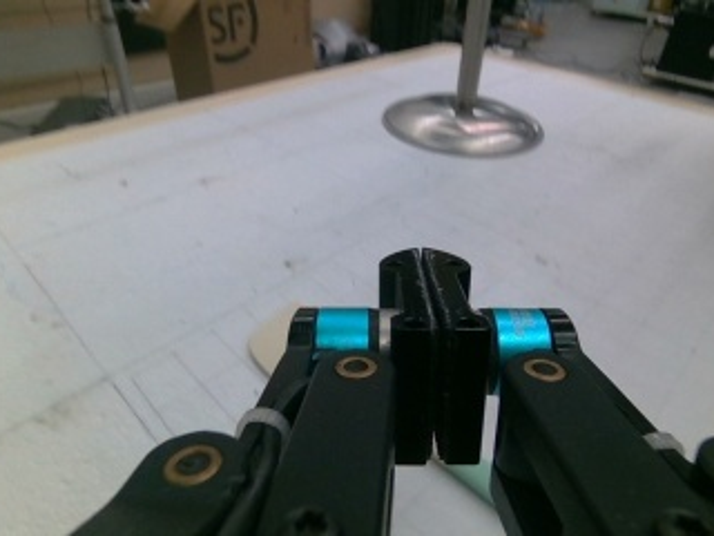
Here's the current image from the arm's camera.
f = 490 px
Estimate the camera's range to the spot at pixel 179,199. Somewhere near 32.7 centimeters.
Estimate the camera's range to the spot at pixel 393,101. Somewhere near 50.8 centimeters.
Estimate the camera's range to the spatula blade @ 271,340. Somewhere near 22.5 centimeters.
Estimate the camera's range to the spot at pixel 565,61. Somewhere near 323.6 centimeters.
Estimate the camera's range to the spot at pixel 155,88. Somewhere near 248.8 centimeters.
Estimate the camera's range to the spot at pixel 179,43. Somewhere near 182.6 centimeters.
